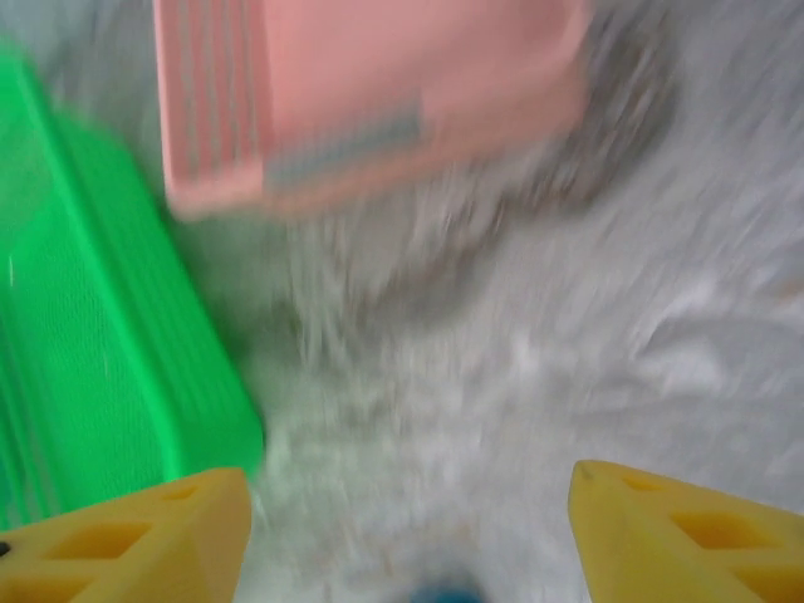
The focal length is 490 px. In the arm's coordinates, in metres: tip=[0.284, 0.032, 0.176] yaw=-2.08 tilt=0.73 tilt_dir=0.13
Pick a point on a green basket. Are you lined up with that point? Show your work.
Green basket: at (99, 327)
Where the gripper would land if lowered straight down: (565, 409)
Offset right in the image ≈ -0.355 m
Offset up in the image ≈ 0.055 m
Image right, in the arm's axes = (cos(yaw), sin(yaw)) = (cos(-2.08), sin(-2.08)) = (-0.487, -0.873)
Image up, in the arm's axes = (-sin(yaw), cos(yaw)) = (0.873, -0.487)
Move = offset right × image right + offset up × image up = -0.355 × (-0.487, -0.873) + 0.055 × (0.873, -0.487) = (0.221, 0.283) m
New position = tip + move = (0.284, 0.032) + (0.221, 0.283) = (0.505, 0.315) m
Distance to move = √(0.221² + 0.283²) = 0.359 m
Lined up (within 0.02 m)? 0.359 ≥ 0.02, so no
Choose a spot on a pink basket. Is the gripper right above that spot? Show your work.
Pink basket: at (363, 88)
Where the gripper would land if lowered straight down: (565, 409)
Offset right in the image ≈ -0.105 m
Offset up in the image ≈ 0.188 m
Image right, in the arm's axes = (cos(yaw), sin(yaw)) = (cos(-2.08), sin(-2.08)) = (-0.487, -0.873)
Image up, in the arm's axes = (-sin(yaw), cos(yaw)) = (0.873, -0.487)
Move = offset right × image right + offset up × image up = -0.105 × (-0.487, -0.873) + 0.188 × (0.873, -0.487) = (0.215, 0.000) m
New position = tip + move = (0.284, 0.032) + (0.215, 0.000) = (0.499, 0.032) m
Distance to move = √(0.215² + 0.000²) = 0.215 m
Lined up (within 0.02 m)? 0.215 ≥ 0.02, so no
